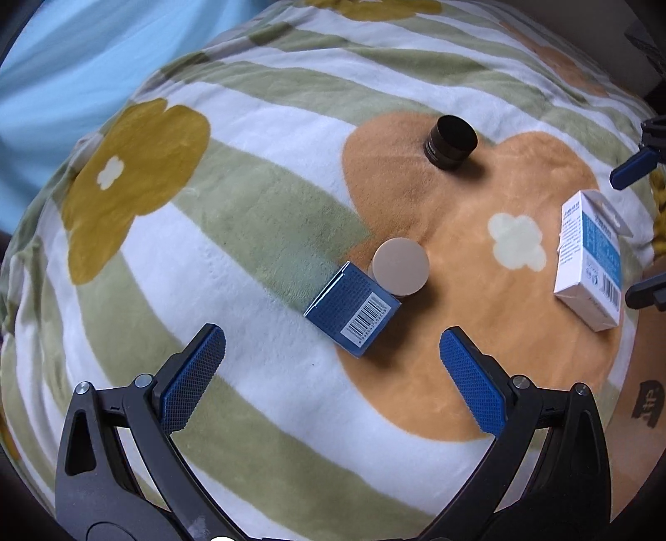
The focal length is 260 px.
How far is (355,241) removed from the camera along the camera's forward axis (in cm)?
16.2

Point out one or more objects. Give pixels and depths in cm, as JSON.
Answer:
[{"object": "beige round container", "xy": [401, 266], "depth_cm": 13.8}, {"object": "small blue box", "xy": [353, 310], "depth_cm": 12.8}, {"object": "black round jar", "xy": [452, 142], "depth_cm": 16.1}, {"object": "striped plush blanket", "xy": [233, 266], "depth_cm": 16.0}]

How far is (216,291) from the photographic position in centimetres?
15.4

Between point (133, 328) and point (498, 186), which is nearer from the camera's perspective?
point (133, 328)

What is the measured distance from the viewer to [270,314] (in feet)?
0.490

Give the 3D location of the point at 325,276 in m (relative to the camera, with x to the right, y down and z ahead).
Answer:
(-0.005, 0.012, 0.156)

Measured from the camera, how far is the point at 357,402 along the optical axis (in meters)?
0.133

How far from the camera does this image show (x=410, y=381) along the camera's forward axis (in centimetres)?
13.4

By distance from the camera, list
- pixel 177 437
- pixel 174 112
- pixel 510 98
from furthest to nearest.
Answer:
pixel 174 112 → pixel 510 98 → pixel 177 437

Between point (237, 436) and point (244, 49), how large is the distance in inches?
19.05

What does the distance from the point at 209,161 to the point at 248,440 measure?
21.9cm

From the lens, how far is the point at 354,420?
129 millimetres

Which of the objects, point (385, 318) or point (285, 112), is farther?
point (285, 112)

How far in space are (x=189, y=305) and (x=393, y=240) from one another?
13.8 centimetres

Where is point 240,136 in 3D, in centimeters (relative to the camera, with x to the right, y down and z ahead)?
(-8.5, -10.9, 20.6)

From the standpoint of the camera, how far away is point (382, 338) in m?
0.144

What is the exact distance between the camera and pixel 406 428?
0.123 m

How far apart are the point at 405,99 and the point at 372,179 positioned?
11.2cm
